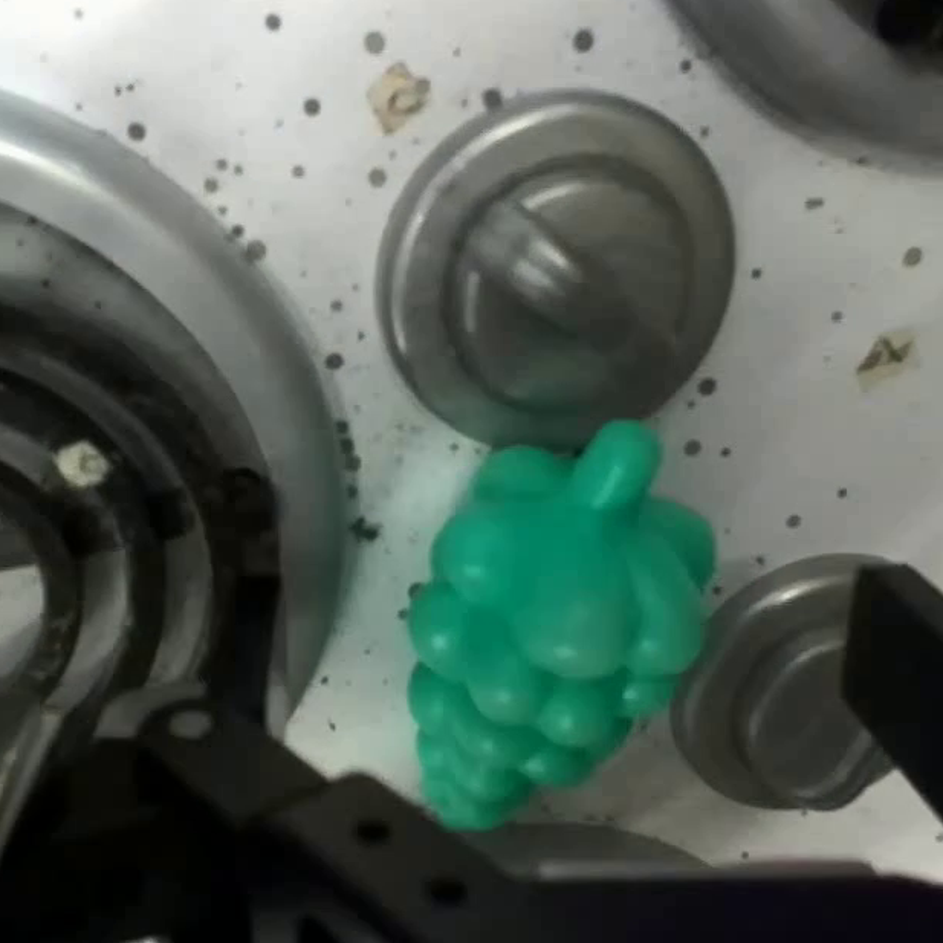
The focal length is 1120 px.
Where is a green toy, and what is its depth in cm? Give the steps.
Location: (555, 615)
Opposite edges: (416, 647), (699, 601)
Size in the image = sqrt((699 - 416)**2 + (647 - 601)**2) = 287 px
Actual size ~ 4.4 cm
Distance from the camera = focal length * actual size / size in the image = 1120 * 4.4 / 287 = 17.2 cm
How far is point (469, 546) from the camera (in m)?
0.173
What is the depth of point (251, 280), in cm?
16.5
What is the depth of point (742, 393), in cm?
19.4
